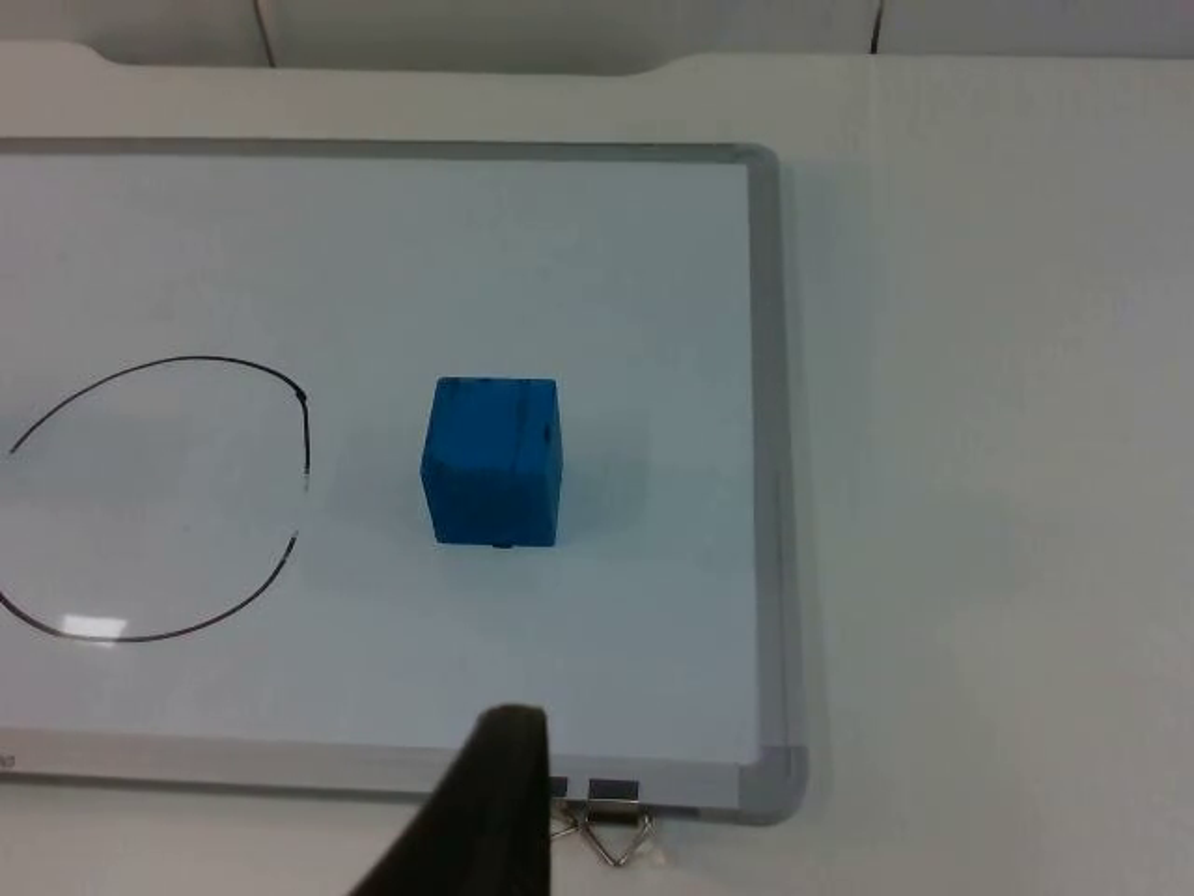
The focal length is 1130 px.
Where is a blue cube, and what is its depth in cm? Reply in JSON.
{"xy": [491, 471], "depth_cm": 42.9}
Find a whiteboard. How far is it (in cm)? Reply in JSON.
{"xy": [237, 605], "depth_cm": 45.8}
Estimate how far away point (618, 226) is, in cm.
59.9
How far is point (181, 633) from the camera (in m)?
0.450
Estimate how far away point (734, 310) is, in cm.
55.4
